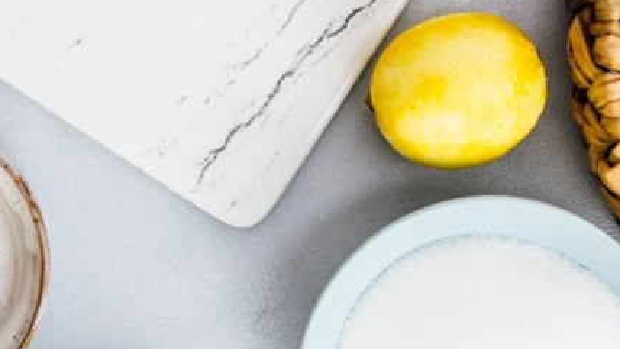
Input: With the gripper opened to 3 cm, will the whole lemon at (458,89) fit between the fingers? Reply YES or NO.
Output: NO.
